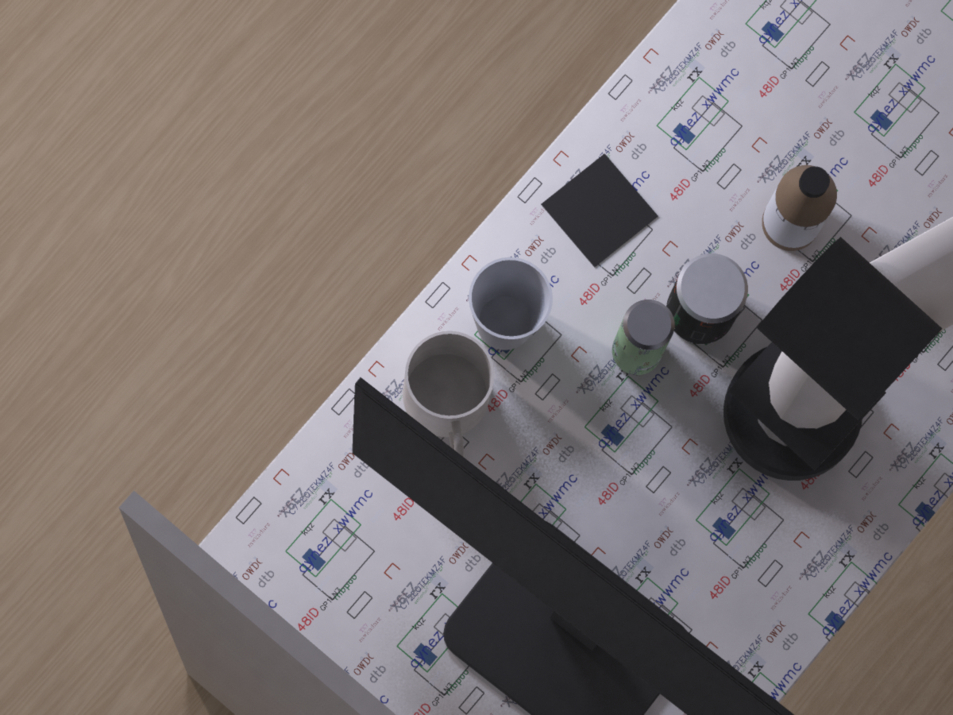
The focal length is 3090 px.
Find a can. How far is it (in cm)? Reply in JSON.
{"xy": [642, 337], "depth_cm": 314.2}
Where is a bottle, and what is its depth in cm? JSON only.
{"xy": [799, 207], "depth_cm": 317.6}
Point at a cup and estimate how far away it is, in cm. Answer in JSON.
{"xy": [509, 302], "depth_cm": 327.7}
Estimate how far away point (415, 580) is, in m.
3.215
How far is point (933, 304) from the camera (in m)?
2.700
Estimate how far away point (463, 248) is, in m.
3.291
